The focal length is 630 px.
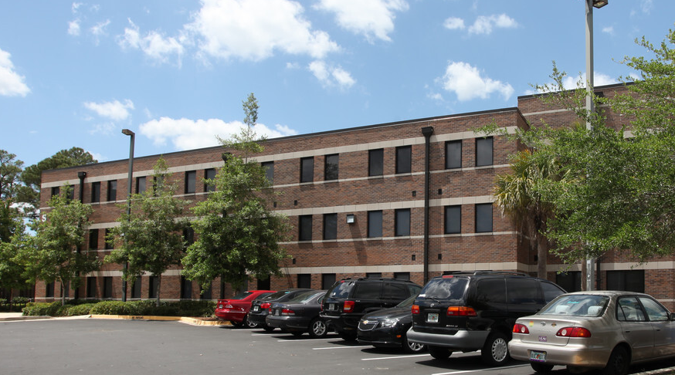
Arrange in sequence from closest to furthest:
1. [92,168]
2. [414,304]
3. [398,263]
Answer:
[414,304] < [398,263] < [92,168]

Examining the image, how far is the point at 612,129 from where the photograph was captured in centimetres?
970

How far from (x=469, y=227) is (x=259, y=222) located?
376 inches

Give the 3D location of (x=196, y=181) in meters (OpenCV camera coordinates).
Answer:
(-8.05, -0.34, 37.24)

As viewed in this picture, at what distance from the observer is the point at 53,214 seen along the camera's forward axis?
37.8 meters

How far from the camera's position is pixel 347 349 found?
1603 cm

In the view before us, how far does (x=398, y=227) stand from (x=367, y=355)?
1512 cm

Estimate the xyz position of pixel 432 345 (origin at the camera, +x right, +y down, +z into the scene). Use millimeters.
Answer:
(1889, 3144, 12559)

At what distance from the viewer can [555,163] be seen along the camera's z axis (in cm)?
1158

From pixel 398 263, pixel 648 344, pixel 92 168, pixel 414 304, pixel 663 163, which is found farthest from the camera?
pixel 92 168

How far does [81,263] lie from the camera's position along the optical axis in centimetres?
3788

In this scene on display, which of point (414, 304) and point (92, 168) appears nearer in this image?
point (414, 304)

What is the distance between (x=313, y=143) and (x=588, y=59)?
1935 cm

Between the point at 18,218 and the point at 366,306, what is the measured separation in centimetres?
4636

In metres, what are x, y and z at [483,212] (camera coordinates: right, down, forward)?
(6.31, 1.09, 27.09)

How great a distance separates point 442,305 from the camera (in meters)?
12.5

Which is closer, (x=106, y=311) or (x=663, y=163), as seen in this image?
(x=663, y=163)

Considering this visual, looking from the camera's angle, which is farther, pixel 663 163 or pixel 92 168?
pixel 92 168

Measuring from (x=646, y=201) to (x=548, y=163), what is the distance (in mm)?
10991

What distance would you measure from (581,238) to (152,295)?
3241 centimetres

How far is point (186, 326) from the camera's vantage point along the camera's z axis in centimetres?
2626

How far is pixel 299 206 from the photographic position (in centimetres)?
3281

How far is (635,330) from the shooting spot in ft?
35.2
